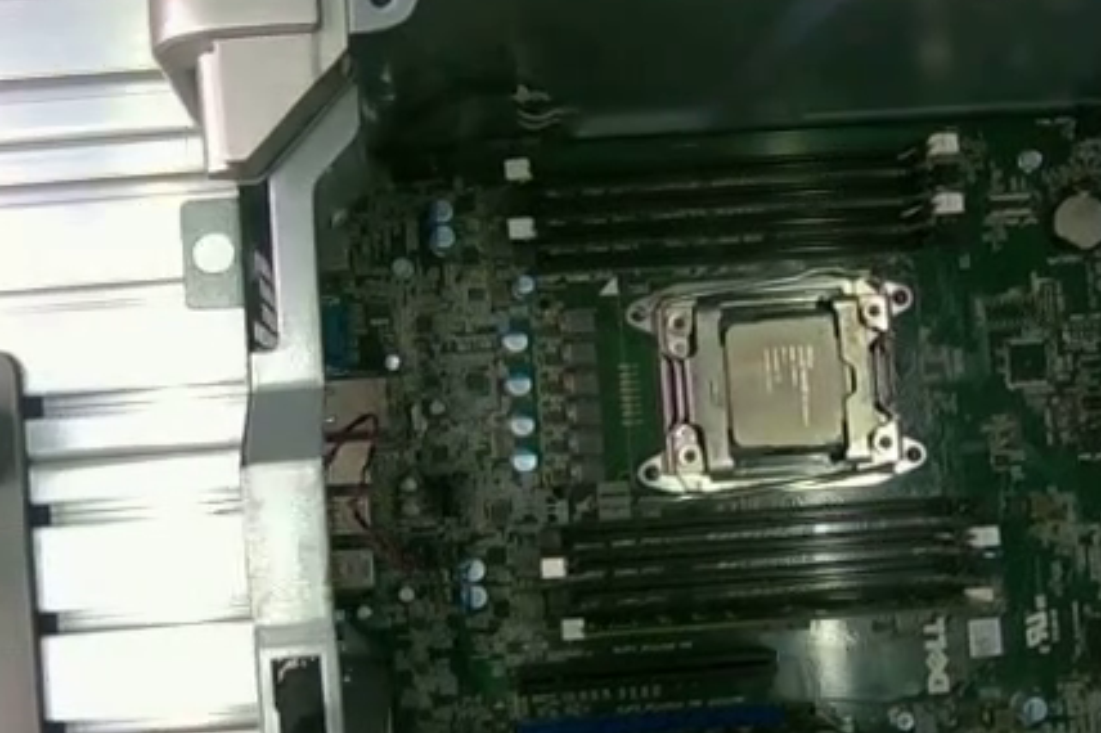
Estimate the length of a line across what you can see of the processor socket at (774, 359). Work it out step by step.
Real size ≈ 7.1 cm
Edge pixels: (770, 281), (783, 484)
Size in the image = sqrt((783 - 770)^2 + (484 - 281)^2) = 203 px
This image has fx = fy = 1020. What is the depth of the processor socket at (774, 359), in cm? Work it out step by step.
Depth = focal length * real size / size in the image = 1020 * 7.1 / 203 = 35.7 cm
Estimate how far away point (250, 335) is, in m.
0.222
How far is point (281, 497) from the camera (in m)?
0.205
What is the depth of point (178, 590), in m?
0.372
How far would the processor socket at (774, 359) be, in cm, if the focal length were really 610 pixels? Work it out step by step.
Depth = focal length * real size / size in the image = 610 * 7.1 / 203 = 21.3 cm
